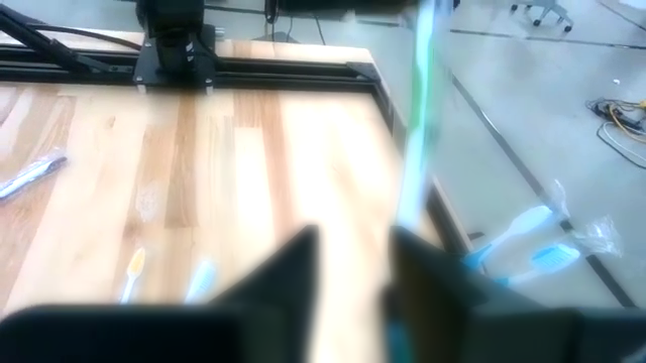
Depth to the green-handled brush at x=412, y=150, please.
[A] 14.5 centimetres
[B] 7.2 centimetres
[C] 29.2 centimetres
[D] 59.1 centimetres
[A] 14.5 centimetres
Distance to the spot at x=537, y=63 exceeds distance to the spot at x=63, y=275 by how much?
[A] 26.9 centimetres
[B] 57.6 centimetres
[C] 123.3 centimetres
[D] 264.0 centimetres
[D] 264.0 centimetres
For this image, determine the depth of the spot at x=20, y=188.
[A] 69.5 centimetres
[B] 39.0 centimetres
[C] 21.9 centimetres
[B] 39.0 centimetres
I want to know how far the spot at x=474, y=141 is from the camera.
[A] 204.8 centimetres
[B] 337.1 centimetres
[A] 204.8 centimetres
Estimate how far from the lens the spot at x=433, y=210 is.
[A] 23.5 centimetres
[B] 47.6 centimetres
[B] 47.6 centimetres
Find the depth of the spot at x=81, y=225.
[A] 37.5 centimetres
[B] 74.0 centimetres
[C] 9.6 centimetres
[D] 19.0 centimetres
[A] 37.5 centimetres
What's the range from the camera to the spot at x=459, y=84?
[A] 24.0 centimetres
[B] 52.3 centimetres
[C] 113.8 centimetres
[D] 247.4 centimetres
[D] 247.4 centimetres
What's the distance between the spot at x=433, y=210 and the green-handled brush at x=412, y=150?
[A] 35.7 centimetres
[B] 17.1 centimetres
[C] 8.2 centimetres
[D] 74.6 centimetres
[A] 35.7 centimetres
